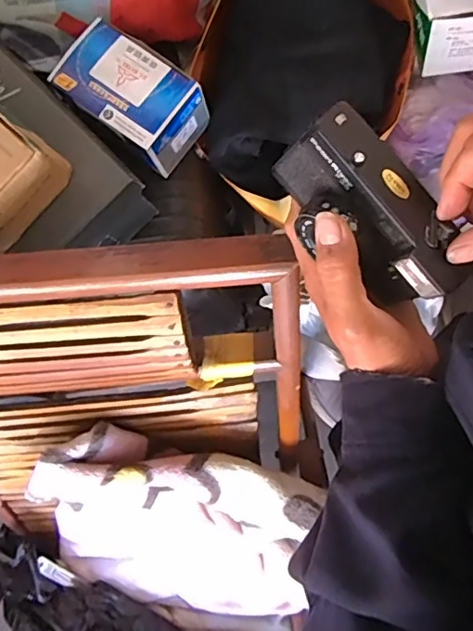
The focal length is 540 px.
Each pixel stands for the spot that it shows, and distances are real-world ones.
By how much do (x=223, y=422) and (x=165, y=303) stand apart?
0.269m

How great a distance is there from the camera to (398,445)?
29.6 centimetres

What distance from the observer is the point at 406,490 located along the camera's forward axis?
0.288 m

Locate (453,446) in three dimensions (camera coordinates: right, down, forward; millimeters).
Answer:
(117, 68, 297)

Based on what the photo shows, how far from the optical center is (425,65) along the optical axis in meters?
0.574

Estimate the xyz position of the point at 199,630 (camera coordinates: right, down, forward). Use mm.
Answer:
(-52, 456, 861)

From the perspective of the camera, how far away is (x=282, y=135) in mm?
553

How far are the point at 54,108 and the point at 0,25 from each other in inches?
6.38

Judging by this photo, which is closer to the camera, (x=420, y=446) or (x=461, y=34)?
(x=420, y=446)

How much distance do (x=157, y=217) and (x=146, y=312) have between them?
20.7 cm

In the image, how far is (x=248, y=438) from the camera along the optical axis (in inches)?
27.22

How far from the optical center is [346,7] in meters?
0.553

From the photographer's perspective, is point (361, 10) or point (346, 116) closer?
point (346, 116)

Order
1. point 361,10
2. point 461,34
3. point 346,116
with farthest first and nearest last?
1. point 361,10
2. point 461,34
3. point 346,116

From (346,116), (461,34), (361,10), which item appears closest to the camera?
(346,116)

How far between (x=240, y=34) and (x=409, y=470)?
508 millimetres

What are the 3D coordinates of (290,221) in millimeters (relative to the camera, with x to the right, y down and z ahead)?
(38, -66, 365)

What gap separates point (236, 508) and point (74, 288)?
37.7 centimetres

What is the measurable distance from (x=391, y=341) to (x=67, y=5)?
485mm

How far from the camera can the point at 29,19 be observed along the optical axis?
0.546m

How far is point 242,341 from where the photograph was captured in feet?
1.796

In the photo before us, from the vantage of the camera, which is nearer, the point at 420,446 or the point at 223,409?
the point at 420,446

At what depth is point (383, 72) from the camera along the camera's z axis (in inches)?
21.98
